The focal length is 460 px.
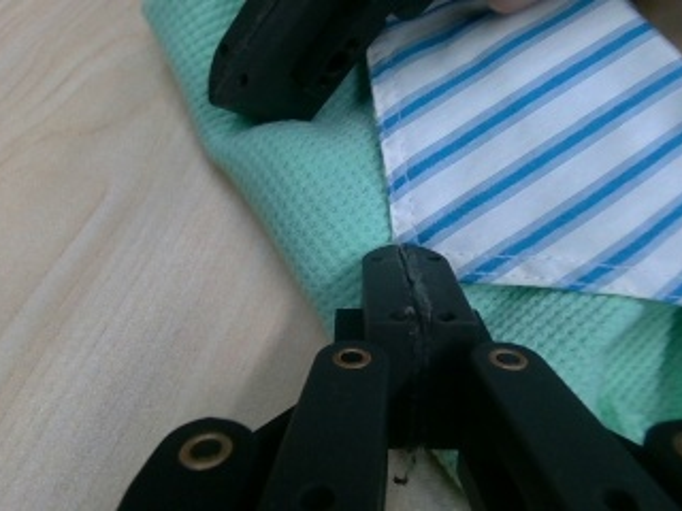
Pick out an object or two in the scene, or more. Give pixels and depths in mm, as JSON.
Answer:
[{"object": "green cloth", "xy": [301, 179], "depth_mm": 95}]

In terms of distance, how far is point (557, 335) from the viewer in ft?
0.295

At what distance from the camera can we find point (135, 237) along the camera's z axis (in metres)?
0.121

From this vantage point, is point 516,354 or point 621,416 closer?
point 516,354

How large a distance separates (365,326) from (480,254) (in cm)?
3.3

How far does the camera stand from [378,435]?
0.055 metres

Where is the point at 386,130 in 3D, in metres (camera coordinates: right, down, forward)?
(0.010, -0.027, 0.102)

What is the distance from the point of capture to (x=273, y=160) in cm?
9.7

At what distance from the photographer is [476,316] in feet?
0.262

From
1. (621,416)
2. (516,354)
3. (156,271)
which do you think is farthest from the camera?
(156,271)

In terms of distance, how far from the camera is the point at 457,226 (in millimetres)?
96

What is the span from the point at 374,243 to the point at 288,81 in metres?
0.046

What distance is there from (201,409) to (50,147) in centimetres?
8.2

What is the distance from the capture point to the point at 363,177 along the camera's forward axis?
9.7 centimetres

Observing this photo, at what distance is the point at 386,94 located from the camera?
0.107 m

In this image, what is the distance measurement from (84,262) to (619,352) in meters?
0.126

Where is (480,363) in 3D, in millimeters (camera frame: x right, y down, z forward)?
(21, 16, 68)

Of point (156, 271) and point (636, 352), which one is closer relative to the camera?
point (636, 352)
